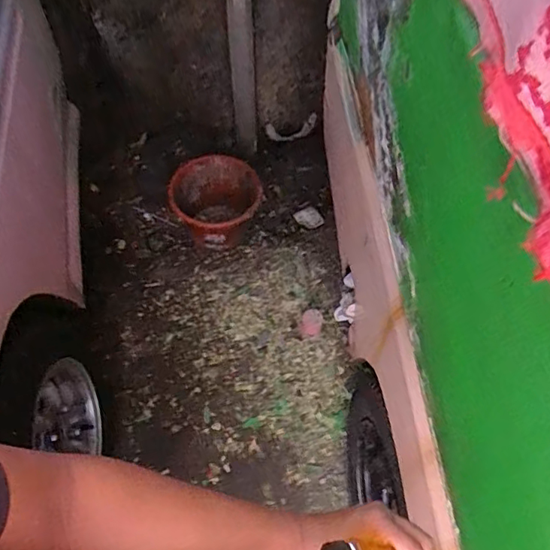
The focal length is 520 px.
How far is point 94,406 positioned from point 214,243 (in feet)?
2.03

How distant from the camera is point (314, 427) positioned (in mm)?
1340

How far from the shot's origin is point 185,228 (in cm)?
162.7

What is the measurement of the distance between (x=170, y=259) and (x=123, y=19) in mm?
657

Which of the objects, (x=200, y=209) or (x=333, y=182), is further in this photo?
(x=200, y=209)

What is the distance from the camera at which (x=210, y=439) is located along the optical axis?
1336 mm

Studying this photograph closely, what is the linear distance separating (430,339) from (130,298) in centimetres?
115.0

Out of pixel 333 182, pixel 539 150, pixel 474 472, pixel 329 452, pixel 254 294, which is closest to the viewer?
pixel 539 150

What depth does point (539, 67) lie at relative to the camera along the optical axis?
1.112 feet

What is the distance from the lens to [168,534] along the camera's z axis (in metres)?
0.39

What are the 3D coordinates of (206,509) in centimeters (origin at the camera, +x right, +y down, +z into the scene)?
(-5.8, 19.6, 41.3)

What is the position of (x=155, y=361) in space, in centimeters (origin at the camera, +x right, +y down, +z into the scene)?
(-34.6, 24.8, 145.3)

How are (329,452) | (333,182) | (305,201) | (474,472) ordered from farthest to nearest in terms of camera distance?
(305,201)
(329,452)
(333,182)
(474,472)

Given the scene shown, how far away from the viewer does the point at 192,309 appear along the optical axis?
153.4 cm

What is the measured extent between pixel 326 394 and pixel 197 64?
1.04 meters

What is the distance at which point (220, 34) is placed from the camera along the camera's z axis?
1.56 metres

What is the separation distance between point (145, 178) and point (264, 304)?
1.976 feet

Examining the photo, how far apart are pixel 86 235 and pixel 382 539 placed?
1.47 meters

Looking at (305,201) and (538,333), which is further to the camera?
(305,201)

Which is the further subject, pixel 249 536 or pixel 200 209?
pixel 200 209

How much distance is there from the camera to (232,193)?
1.63 m

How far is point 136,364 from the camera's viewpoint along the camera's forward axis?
4.737 feet

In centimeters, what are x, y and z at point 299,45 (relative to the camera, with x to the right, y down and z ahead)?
(6.7, -67.3, 163.1)
